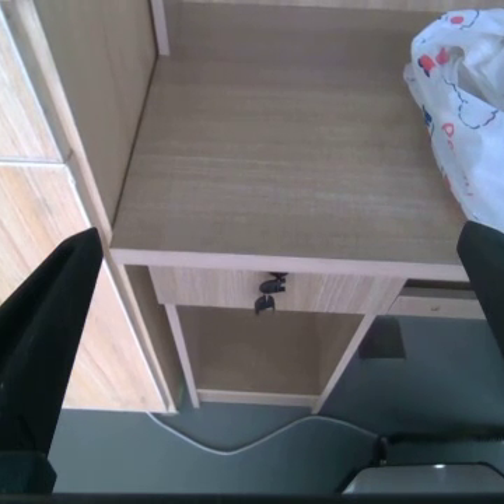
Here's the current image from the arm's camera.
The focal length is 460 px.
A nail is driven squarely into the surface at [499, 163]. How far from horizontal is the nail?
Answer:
31 degrees
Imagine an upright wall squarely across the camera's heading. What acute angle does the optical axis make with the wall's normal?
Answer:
56 degrees
